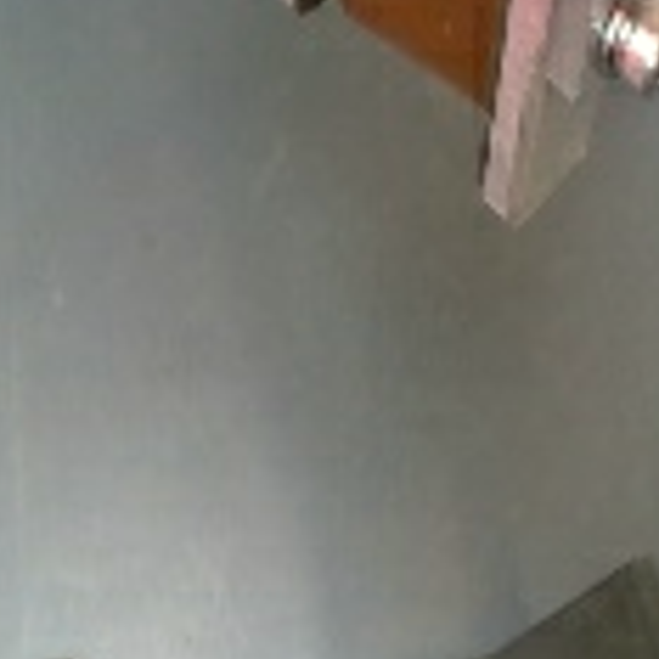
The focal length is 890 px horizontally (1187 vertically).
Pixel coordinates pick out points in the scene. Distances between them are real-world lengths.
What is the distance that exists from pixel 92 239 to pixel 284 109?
0.201ft

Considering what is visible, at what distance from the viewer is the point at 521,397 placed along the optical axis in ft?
0.728

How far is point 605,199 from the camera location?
0.797ft

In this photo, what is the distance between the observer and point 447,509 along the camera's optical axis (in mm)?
212

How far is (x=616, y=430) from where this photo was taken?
0.218m

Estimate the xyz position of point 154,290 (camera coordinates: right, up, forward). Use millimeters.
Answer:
(-46, 8, 237)

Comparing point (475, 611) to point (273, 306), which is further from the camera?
point (273, 306)

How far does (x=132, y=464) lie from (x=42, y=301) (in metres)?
0.045

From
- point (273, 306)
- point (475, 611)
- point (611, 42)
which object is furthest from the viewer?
point (273, 306)

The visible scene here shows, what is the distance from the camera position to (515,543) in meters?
0.209

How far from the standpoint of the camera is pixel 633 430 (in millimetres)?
218

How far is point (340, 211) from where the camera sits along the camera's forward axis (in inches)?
9.62

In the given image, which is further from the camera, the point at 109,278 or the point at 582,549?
the point at 109,278

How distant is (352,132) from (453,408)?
7.1cm

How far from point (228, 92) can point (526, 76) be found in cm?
15.8

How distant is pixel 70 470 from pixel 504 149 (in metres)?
0.135

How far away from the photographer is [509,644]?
0.190 metres

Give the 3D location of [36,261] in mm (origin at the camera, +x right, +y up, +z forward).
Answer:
(-79, 14, 241)

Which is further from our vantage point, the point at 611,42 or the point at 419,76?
the point at 419,76

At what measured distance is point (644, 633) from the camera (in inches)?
6.49

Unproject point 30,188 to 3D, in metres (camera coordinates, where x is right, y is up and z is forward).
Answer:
(-0.084, 0.030, 0.250)

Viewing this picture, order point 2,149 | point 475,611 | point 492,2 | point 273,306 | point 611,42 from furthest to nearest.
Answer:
point 2,149 → point 273,306 → point 475,611 → point 492,2 → point 611,42
